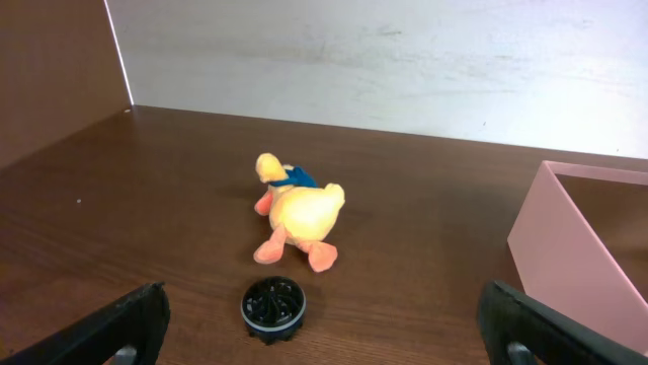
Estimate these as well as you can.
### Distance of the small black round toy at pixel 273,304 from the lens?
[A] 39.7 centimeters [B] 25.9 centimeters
B

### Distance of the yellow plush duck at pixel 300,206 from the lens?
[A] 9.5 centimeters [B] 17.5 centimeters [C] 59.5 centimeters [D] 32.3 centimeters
D

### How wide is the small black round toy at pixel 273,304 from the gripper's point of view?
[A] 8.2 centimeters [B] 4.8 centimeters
B

